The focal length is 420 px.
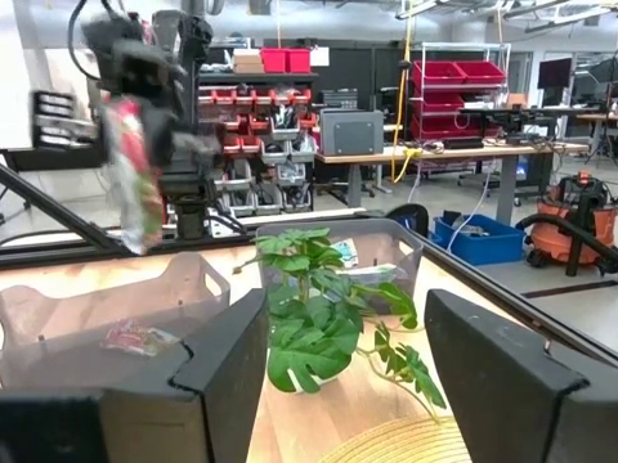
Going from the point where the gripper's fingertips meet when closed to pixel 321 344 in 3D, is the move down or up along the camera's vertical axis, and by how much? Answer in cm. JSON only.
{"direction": "down", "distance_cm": 5.9}

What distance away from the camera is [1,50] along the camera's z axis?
4.211 m

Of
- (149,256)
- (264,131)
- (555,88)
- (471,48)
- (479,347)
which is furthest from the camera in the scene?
(471,48)

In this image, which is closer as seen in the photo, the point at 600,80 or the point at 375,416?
the point at 375,416

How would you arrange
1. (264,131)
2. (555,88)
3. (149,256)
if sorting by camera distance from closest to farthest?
(149,256) < (264,131) < (555,88)

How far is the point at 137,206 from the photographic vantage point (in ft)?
1.139

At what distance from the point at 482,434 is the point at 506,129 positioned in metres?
3.877

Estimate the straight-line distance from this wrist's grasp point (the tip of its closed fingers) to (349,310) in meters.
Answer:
0.219

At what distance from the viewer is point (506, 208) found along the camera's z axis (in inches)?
118.25

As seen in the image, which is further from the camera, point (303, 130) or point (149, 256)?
point (303, 130)

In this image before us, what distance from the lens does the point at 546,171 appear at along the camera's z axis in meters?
3.494

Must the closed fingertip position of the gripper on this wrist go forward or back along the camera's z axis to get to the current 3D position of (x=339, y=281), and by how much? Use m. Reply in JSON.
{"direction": "forward", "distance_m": 0.231}

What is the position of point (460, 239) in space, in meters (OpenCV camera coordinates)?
(0.977, 0.054, 2.692)

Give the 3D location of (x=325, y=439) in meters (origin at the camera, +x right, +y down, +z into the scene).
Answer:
(0.012, 0.159, 0.316)

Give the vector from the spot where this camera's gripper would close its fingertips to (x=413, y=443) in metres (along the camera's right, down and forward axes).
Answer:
(0.067, 0.137, 0.195)

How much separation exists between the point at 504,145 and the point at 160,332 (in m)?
2.775

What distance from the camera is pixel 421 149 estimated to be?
2480 millimetres

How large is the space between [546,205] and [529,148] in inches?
14.62

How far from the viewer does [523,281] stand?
2.438 meters

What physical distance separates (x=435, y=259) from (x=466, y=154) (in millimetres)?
2048

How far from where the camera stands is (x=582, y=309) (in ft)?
6.962

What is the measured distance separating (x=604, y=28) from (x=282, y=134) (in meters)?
4.846

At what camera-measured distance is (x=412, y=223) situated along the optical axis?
32.02 inches

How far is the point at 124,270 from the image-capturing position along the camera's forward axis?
25.36 inches

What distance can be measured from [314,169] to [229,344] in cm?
245.1

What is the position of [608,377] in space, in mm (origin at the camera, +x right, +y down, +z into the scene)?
(45, 22, 61)

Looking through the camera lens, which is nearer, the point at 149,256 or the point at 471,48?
the point at 149,256
